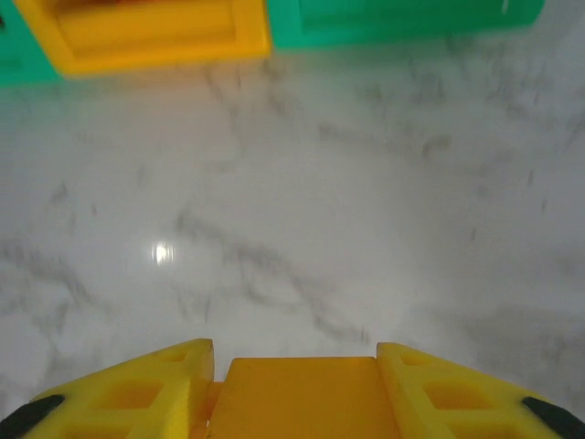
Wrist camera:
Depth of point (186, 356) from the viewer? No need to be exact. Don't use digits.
Eight centimetres.

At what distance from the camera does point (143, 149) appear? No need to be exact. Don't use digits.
Twenty-two centimetres.

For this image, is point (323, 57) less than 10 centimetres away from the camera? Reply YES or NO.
NO.

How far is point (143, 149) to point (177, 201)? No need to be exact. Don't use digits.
Four centimetres.

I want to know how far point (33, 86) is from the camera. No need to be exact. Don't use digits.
Twenty-four centimetres.

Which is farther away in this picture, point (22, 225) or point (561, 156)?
Point (22, 225).

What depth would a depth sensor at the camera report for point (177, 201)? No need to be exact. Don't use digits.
Twenty-one centimetres.

